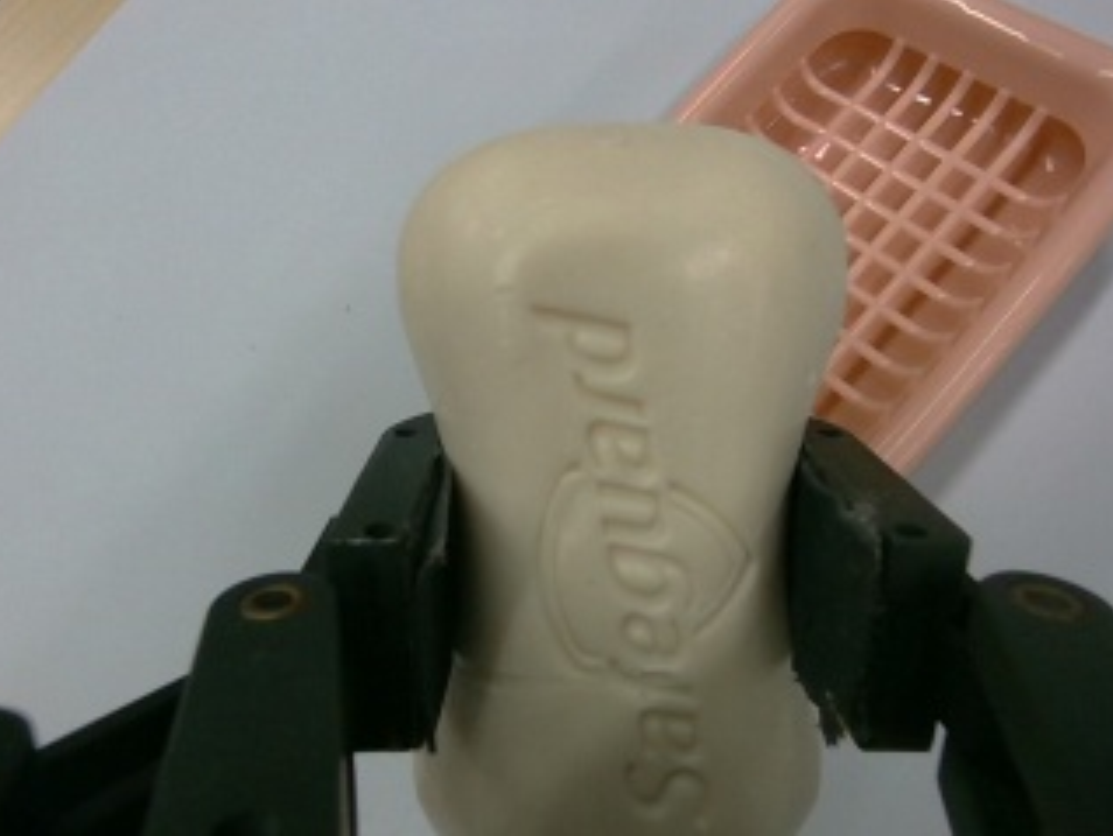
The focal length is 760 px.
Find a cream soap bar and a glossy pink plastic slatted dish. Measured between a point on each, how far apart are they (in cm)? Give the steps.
Cream soap bar: at (624, 250), depth ~ 7.5 cm
Glossy pink plastic slatted dish: at (978, 127), depth ~ 16.8 cm
Offset in the image plane ~ 10.0 cm
Depth offset = 16.8 - 7.5 = 9.3 cm
Straight-line distance = sqrt(offset in the image plane**2 + depth offset**2) = sqrt(10.0**2 + 9.3**2) = 13.7 cm
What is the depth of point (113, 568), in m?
0.204
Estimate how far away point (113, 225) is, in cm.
24.1
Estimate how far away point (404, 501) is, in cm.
8.0
